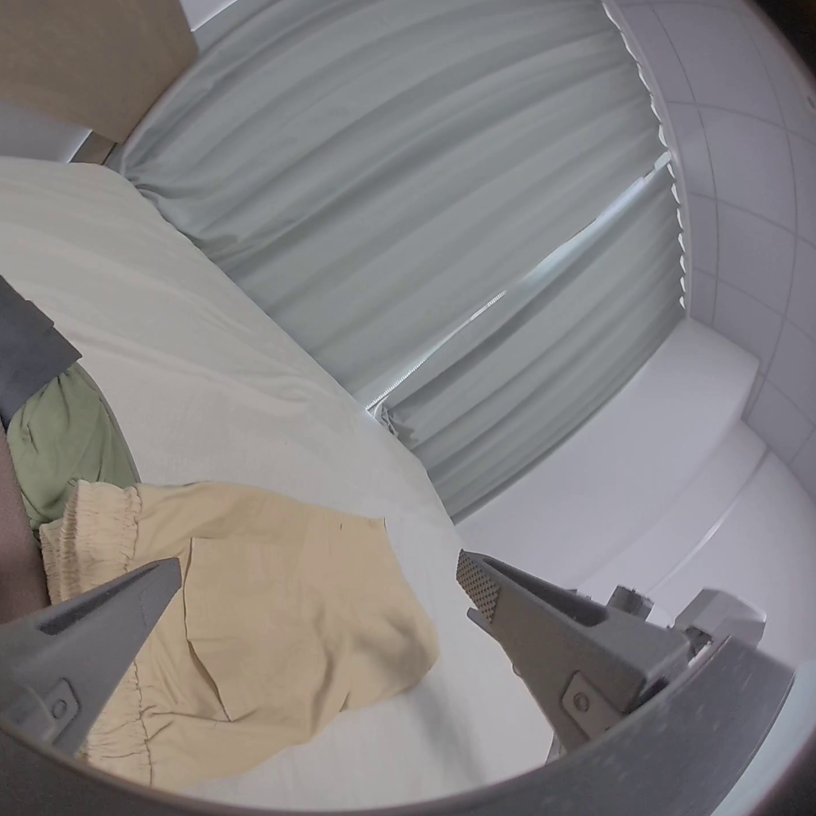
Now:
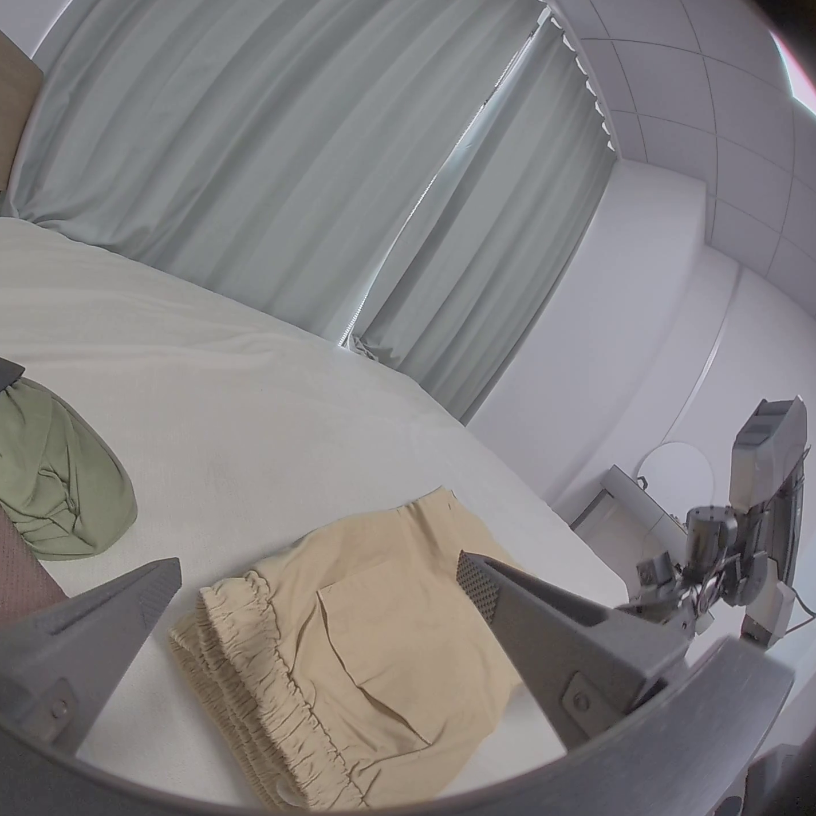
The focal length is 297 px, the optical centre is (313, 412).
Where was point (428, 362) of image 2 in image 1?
[442, 454]
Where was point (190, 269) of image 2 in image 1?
[259, 291]
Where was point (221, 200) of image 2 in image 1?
[312, 239]
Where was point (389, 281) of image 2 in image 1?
[435, 368]
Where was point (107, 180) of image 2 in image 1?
[217, 178]
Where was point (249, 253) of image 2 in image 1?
[318, 296]
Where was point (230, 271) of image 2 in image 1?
[294, 305]
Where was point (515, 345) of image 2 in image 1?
[530, 465]
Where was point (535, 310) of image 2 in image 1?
[560, 438]
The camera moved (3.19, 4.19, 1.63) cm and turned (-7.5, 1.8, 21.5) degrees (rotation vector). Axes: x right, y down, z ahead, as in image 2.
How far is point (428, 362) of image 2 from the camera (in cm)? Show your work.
In image 1: (442, 454)
Lens distortion: small
Corrected for the turn = (442, 454) rotated by (7.5, -1.8, -21.5) degrees = (430, 368)
Parallax in y = 368 − 362 = 6 px, too small to triangulate
Depth by eye ≈ 169.6 cm
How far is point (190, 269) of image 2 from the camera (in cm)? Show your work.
In image 1: (259, 291)
Lens distortion: too large to triangulate
Depth by eye ≈ 96.1 cm
